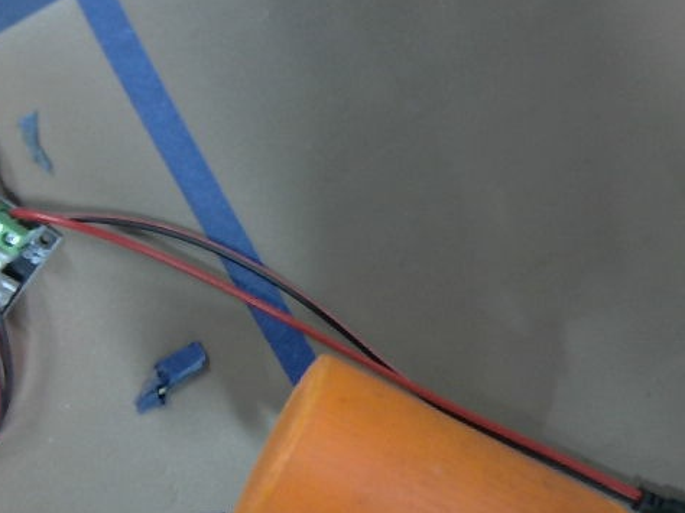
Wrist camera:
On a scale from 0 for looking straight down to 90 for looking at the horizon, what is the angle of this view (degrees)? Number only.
4
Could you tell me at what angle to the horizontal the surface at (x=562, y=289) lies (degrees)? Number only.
0
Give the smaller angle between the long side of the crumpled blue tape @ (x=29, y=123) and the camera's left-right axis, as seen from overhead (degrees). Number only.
78
